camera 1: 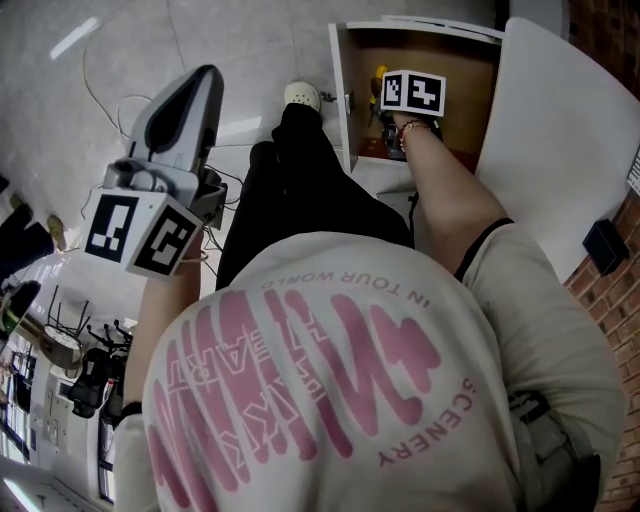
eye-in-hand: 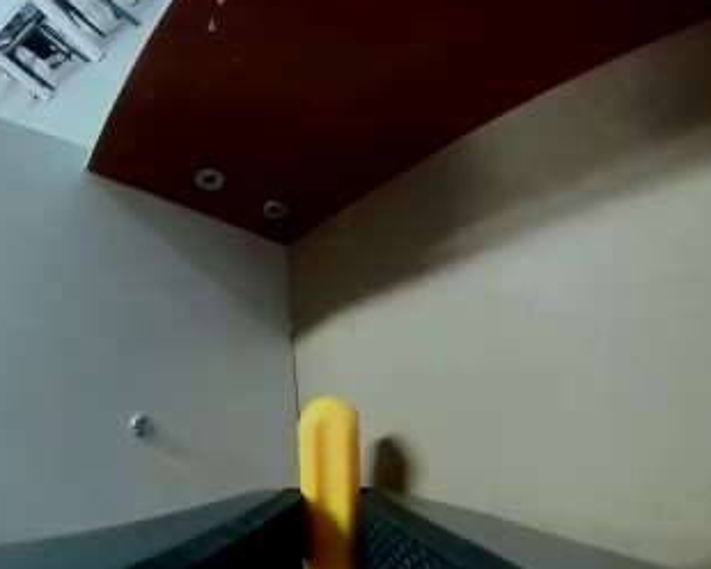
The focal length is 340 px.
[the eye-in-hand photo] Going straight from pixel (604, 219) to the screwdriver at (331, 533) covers 12.1 centimeters.
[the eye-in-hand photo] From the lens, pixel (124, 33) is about 147.1 centimeters away.
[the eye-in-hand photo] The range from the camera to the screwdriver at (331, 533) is 9.2 centimeters.
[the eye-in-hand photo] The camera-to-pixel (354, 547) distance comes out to 9.1 centimeters.
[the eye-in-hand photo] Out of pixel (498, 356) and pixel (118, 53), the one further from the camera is pixel (118, 53).
